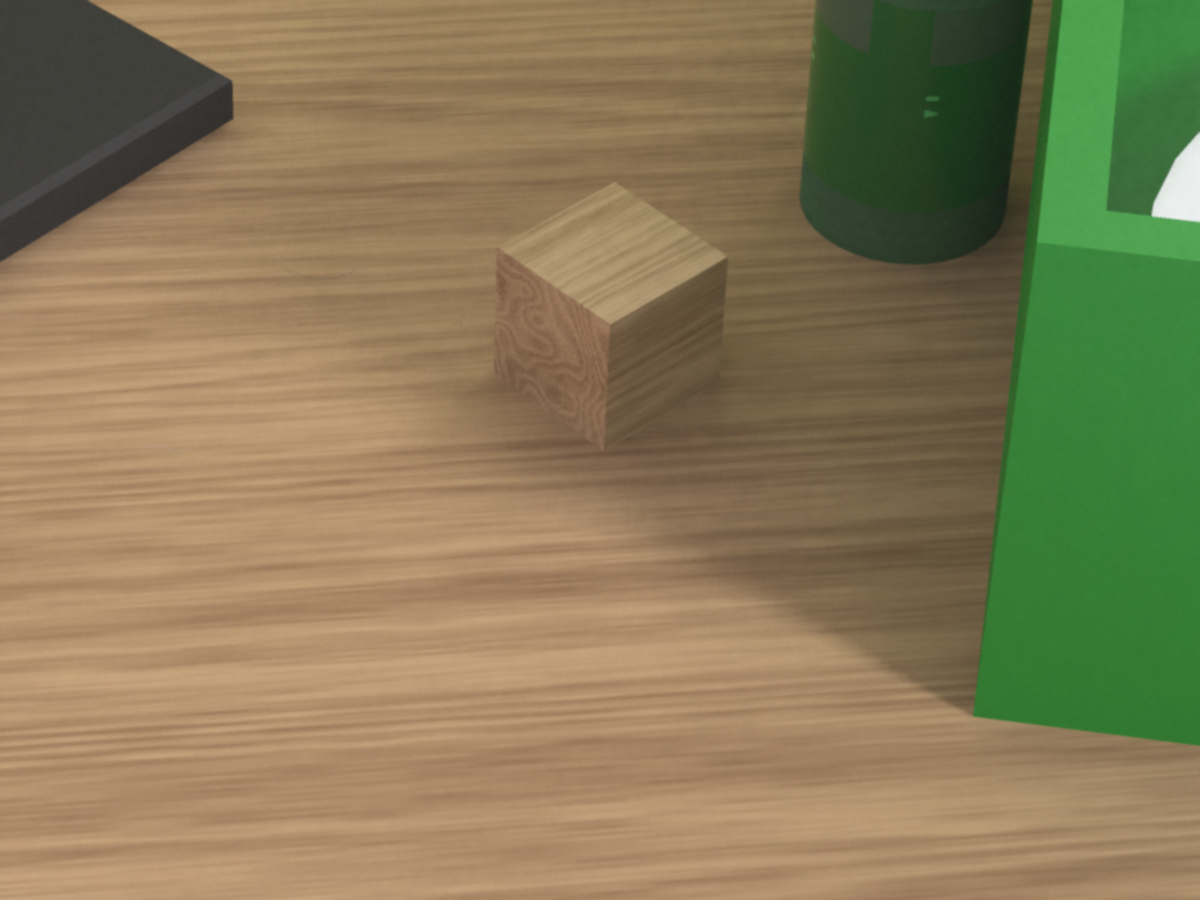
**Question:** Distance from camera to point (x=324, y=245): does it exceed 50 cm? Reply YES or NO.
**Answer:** YES

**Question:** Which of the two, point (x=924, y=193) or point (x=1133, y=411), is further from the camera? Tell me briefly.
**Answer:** Comparing point (x=1133, y=411) and point (x=924, y=193), the more distant object is point (x=924, y=193).

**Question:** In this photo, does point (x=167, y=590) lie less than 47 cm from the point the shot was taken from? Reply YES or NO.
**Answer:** NO

